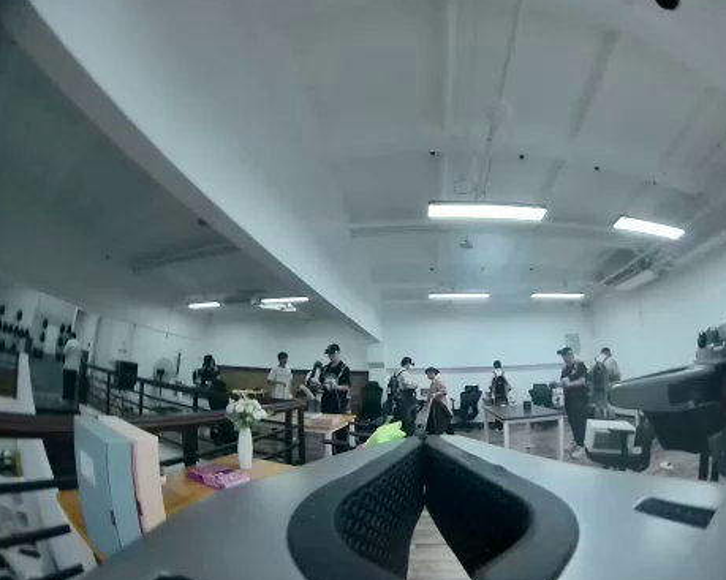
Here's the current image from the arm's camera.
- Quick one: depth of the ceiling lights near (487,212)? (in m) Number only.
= 2.071
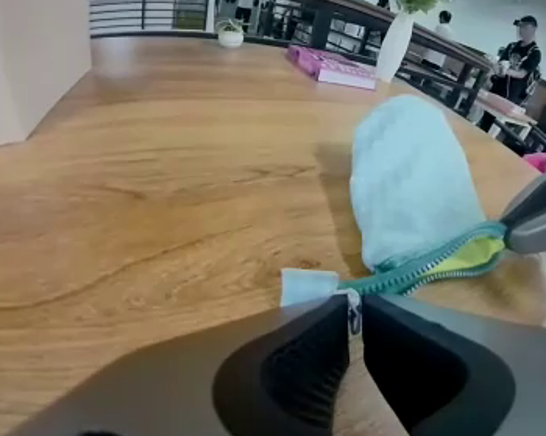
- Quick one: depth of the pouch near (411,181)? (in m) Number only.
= 0.152
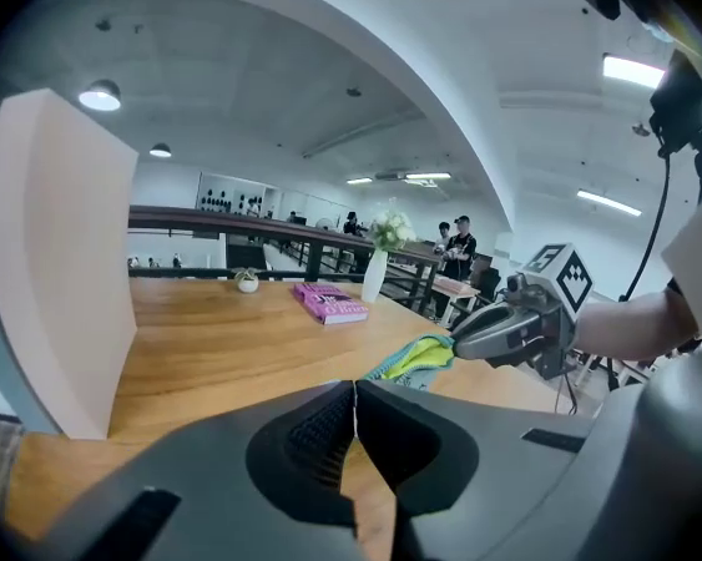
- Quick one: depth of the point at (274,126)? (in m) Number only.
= 3.437
